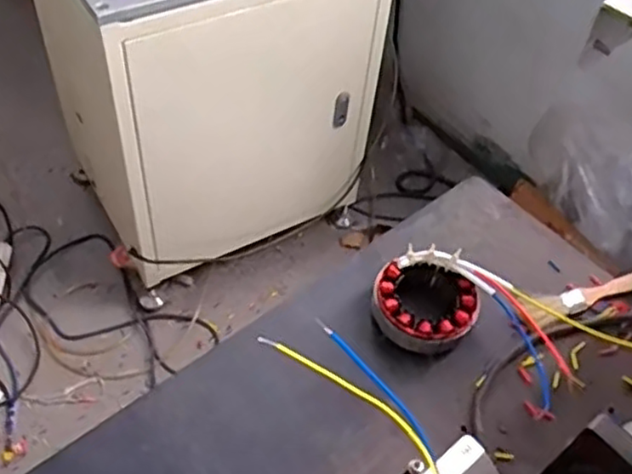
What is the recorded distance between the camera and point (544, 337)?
59.1 centimetres

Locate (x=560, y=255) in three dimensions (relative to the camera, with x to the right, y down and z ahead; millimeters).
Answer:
(235, 17, 668)

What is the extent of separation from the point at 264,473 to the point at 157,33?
737 mm

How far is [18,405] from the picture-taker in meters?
1.354

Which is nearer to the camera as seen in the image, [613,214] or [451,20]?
[613,214]

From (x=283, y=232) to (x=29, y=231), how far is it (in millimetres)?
629

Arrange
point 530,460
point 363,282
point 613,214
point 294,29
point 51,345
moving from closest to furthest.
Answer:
point 530,460 → point 363,282 → point 294,29 → point 613,214 → point 51,345

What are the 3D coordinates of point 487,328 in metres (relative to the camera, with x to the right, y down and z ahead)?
(0.148, 0.079, 0.601)

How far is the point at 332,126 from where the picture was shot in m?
1.383

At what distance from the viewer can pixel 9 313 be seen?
1478 millimetres

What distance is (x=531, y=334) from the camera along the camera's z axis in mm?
594

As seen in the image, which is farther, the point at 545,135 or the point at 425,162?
the point at 425,162

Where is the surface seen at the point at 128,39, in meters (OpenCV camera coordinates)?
(-0.284, -0.300, 1.002)

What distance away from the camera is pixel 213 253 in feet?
4.863

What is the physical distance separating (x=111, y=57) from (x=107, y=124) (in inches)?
18.08

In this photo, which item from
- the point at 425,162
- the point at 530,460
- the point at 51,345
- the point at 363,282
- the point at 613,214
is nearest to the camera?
the point at 530,460

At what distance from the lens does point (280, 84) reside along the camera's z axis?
4.126ft

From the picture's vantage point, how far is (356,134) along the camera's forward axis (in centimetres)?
144.2

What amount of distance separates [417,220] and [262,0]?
1.858ft

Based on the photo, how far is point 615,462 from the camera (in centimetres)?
42.6

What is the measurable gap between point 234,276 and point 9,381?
52.7 cm

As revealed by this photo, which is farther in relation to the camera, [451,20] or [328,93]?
[451,20]

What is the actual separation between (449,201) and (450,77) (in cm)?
129.1
